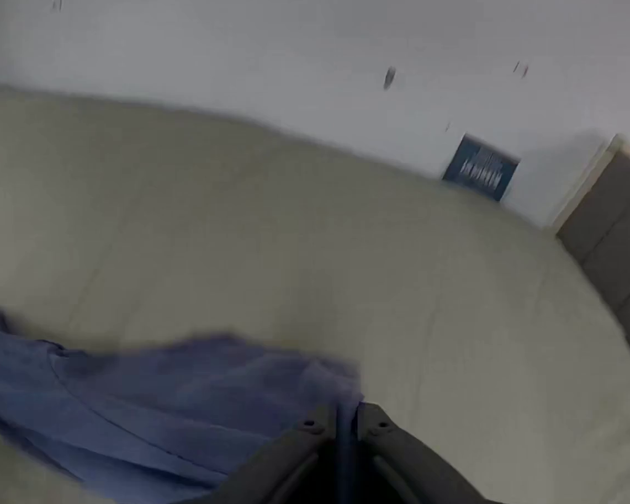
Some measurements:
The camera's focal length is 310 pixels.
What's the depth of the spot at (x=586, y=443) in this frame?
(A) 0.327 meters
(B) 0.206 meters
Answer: B
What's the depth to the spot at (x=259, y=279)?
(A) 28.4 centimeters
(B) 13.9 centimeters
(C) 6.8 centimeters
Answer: A
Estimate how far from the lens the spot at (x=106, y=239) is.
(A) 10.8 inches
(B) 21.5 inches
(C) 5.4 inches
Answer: A
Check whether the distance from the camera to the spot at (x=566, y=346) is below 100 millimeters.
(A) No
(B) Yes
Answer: A
